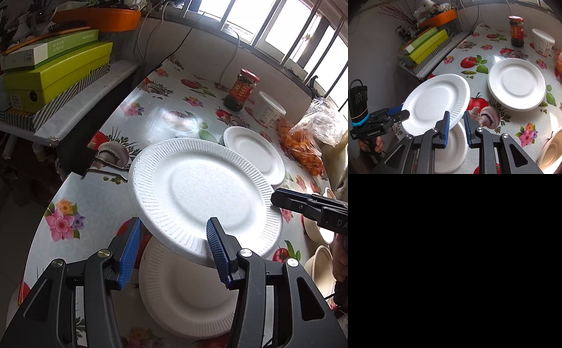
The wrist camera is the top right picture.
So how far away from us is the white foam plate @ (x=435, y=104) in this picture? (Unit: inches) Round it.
7
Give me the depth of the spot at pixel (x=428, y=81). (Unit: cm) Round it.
22
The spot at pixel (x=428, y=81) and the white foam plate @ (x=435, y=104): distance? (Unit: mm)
74
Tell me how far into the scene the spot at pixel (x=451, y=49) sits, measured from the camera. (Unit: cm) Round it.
48
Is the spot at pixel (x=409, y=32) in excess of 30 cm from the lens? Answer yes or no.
yes
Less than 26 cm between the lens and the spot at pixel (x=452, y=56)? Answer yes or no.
no
